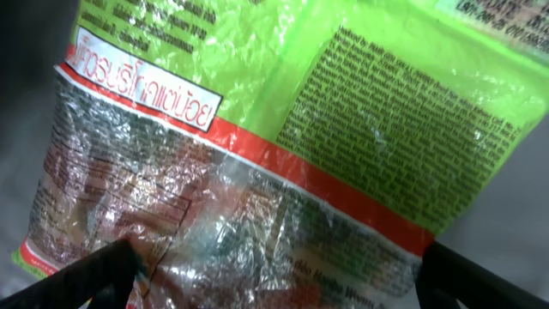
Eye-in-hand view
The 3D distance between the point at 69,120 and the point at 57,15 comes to 4 centimetres.
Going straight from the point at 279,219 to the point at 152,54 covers 6 centimetres.
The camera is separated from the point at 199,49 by 8 centimetres.
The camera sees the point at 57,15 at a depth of 9 centimetres.
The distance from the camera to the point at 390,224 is 9 centimetres.
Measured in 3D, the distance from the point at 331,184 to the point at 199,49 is 6 centimetres.
